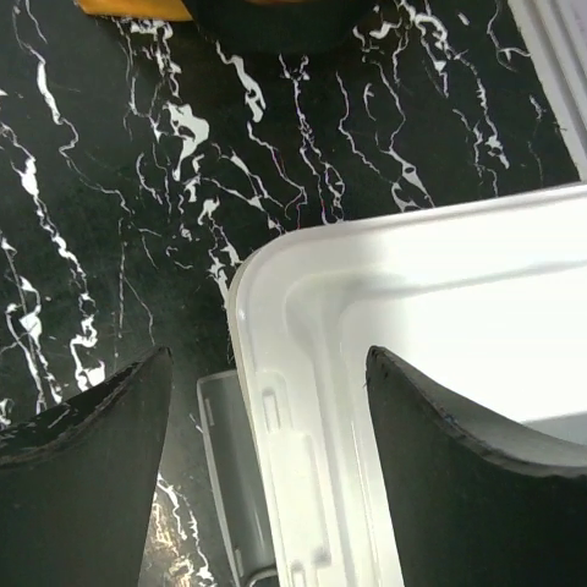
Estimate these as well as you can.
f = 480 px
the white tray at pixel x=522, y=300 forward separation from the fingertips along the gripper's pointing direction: 0.045 m.
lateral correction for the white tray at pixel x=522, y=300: Right.
